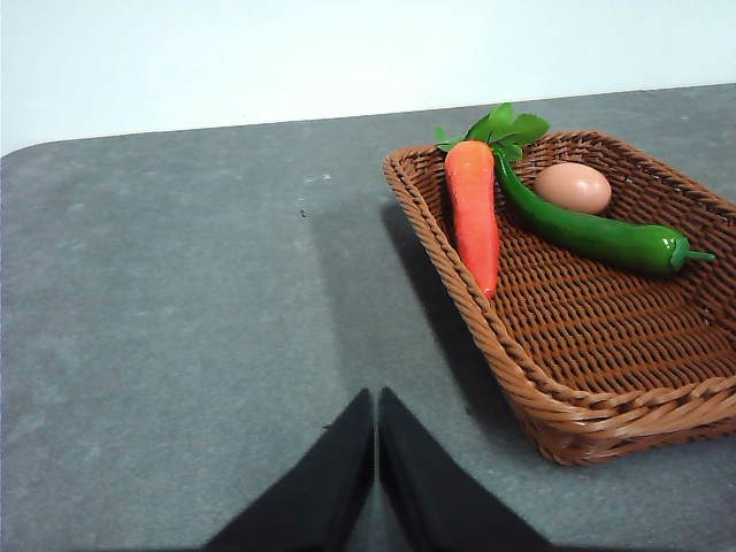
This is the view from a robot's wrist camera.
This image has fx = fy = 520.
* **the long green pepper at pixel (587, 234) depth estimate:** 36.5cm
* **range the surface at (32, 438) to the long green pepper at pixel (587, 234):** 35.7cm
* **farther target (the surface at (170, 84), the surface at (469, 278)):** the surface at (170, 84)
